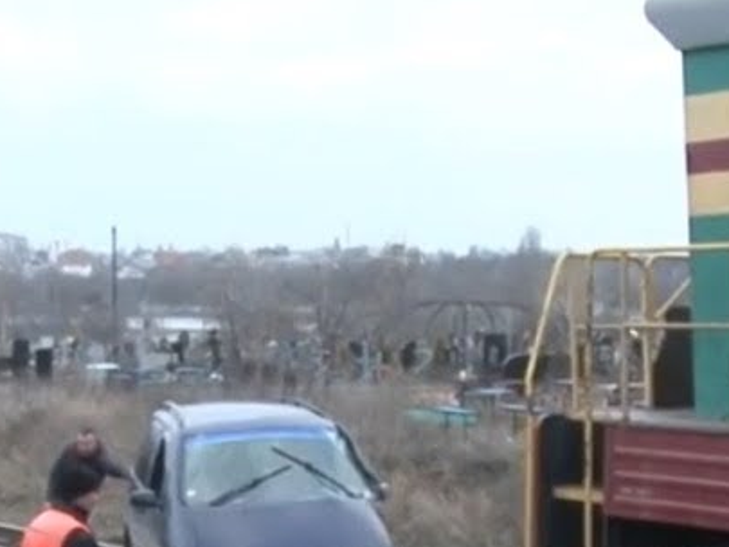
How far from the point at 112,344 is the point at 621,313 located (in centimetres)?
3970

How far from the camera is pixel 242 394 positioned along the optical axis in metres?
30.6

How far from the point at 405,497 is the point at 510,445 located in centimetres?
297

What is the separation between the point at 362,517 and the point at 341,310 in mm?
25035

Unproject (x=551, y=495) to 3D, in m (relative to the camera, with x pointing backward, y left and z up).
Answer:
(-11.01, -1.00, -1.18)

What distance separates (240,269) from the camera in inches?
2103

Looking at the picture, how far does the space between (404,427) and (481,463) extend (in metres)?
2.38

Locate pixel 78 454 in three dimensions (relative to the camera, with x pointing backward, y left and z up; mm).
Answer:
(-11133, 1533, -969)

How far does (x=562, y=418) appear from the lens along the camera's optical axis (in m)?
10.9

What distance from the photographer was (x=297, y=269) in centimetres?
5248

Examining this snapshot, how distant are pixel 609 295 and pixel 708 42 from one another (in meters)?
5.01

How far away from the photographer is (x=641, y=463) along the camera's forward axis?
10.2m

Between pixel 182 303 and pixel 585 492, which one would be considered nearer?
pixel 585 492

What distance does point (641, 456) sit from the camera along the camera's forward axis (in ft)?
33.5

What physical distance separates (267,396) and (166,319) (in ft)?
116

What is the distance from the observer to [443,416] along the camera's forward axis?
2515 cm

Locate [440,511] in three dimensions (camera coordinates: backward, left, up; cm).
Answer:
(-2020, -74, -233)

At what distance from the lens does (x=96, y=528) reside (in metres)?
21.4

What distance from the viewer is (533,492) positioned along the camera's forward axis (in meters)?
11.0
